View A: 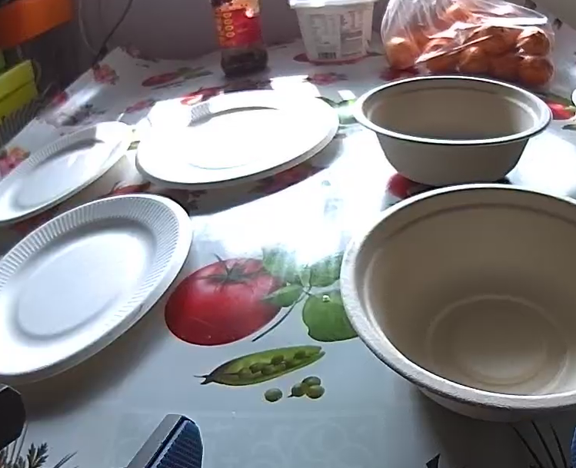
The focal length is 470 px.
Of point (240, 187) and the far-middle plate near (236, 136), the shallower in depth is point (240, 187).
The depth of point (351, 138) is 39.3 cm.
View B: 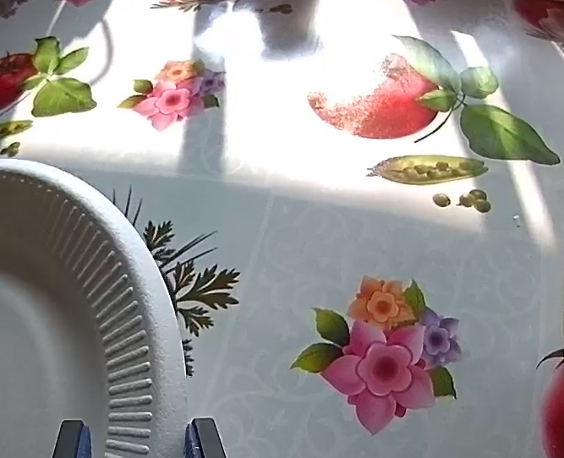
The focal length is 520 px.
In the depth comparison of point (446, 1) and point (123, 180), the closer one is point (123, 180).
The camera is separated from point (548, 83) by 25.6 cm.
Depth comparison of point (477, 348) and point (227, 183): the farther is point (227, 183).
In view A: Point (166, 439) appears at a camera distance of 9.8 cm.
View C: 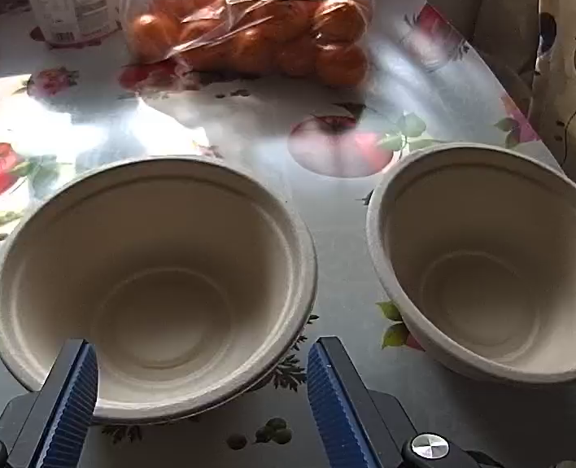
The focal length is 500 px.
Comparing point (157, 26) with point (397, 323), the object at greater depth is point (157, 26).
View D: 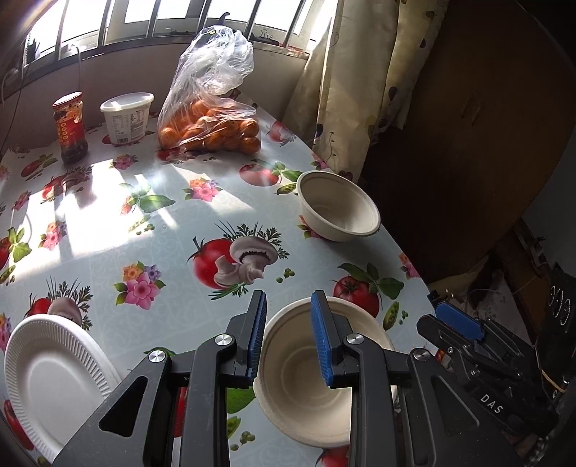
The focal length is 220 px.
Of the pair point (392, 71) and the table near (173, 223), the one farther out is point (392, 71).
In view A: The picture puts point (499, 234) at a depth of 21.3 cm.
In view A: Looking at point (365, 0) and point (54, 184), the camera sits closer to point (54, 184).
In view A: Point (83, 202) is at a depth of 39.6 cm.
